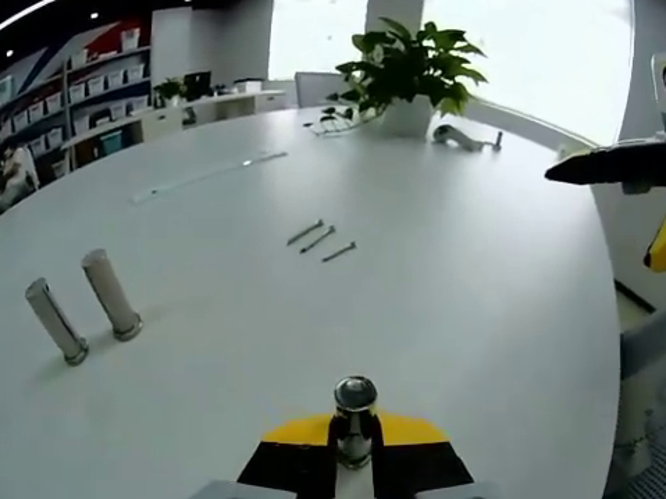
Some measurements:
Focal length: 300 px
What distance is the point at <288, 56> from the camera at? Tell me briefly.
About 334.5cm from the camera.
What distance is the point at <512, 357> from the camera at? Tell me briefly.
About 16.7cm from the camera.
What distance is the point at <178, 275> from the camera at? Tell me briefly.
About 22.9cm from the camera.
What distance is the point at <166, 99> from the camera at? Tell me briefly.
About 247.7cm from the camera.
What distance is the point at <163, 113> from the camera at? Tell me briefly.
About 217.1cm from the camera.
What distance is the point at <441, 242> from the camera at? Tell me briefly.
About 28.8cm from the camera.
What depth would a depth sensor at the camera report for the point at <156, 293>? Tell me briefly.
Approximately 20.8cm.
